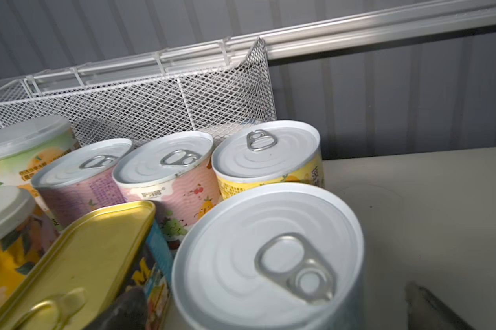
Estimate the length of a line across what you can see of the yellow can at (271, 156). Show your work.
Real size ≈ 7.0 cm
Edges: (211, 164), (320, 151)
Size in the image = √((320 − 211)² + (164 − 151)²) = 110 px
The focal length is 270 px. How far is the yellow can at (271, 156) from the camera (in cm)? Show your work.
Distance = focal length × real size ÷ size in the image = 270 × 7.0 ÷ 110 = 17.2 cm
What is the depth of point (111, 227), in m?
0.158
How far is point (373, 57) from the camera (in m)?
0.341
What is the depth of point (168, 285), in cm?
16.3
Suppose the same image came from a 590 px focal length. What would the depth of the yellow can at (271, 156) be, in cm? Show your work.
Distance = focal length × real size ÷ size in the image = 590 × 7.0 ÷ 110 = 37.5 cm
